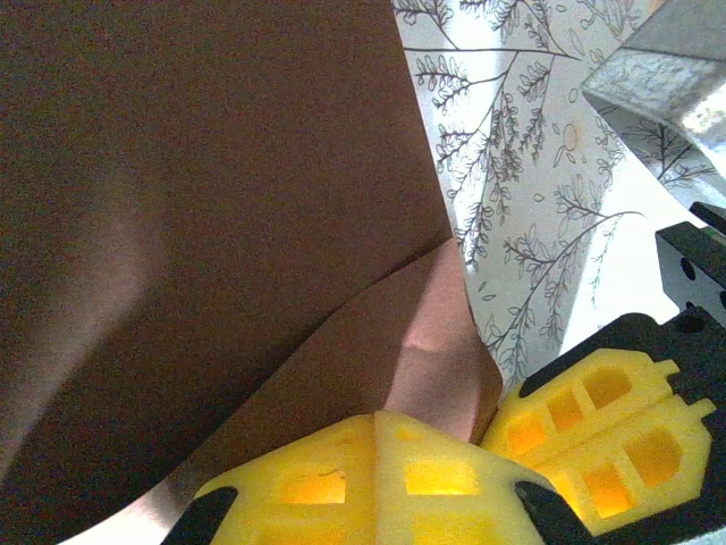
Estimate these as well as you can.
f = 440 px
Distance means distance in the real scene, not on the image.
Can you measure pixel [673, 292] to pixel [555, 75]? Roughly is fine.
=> 74 mm
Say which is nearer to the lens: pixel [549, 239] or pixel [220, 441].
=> pixel [220, 441]
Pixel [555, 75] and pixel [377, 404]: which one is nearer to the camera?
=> pixel [377, 404]
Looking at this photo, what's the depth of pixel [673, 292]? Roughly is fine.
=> 127 mm
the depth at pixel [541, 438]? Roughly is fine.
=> 111 mm
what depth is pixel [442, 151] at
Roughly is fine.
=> 106 mm
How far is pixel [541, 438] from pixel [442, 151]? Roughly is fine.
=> 76 mm
